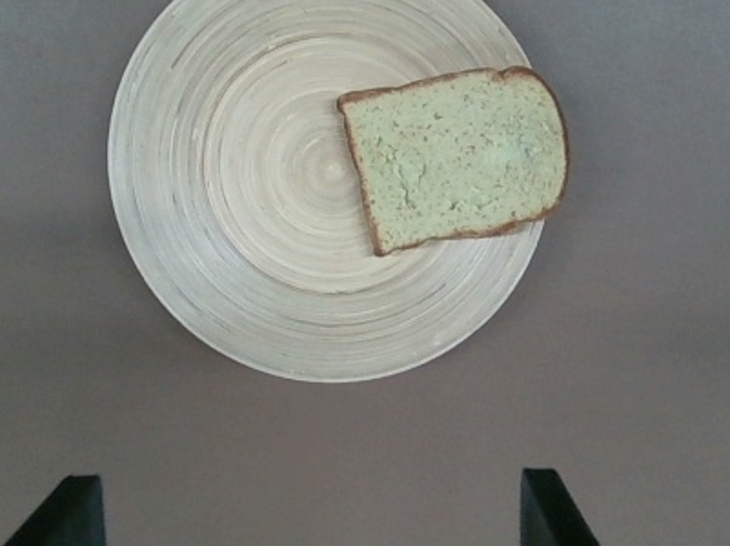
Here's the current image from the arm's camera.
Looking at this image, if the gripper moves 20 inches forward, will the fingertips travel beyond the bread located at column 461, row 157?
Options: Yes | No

Yes

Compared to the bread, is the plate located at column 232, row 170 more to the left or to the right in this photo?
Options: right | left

left

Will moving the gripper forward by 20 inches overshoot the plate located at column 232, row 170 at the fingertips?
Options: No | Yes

Yes

